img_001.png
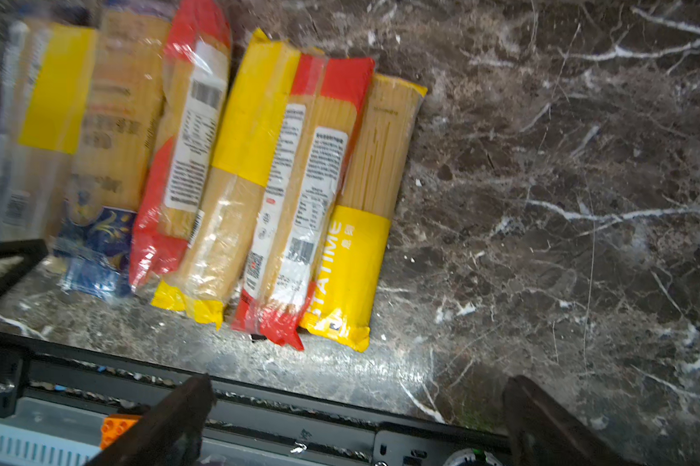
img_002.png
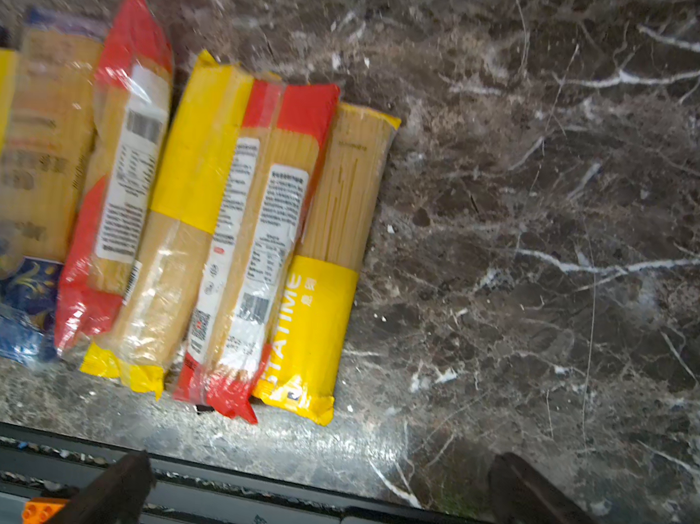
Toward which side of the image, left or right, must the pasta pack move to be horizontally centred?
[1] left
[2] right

2

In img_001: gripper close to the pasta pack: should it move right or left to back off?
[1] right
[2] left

1

